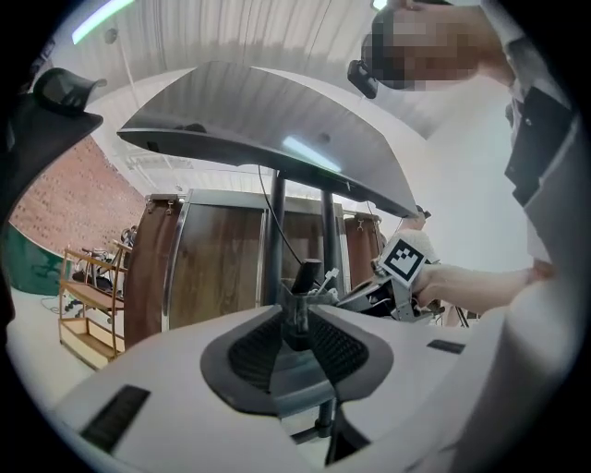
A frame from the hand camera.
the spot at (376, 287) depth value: 21.8 cm
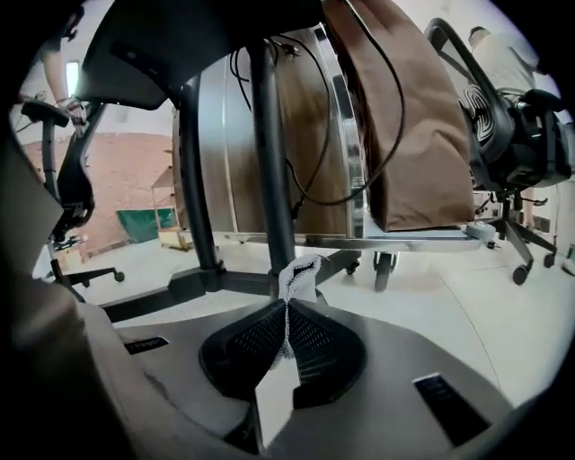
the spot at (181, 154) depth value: 24.9 cm
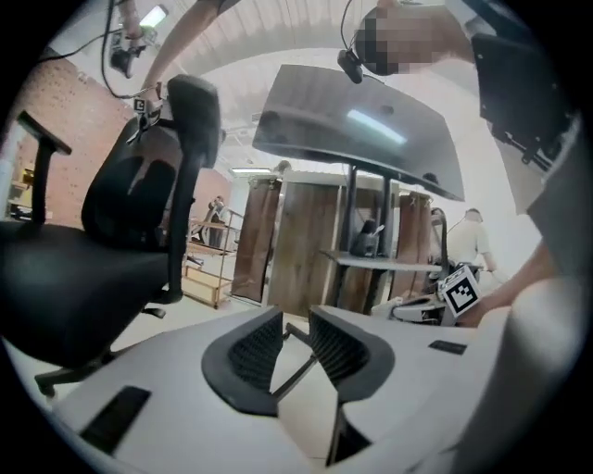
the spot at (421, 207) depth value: 81.3 cm
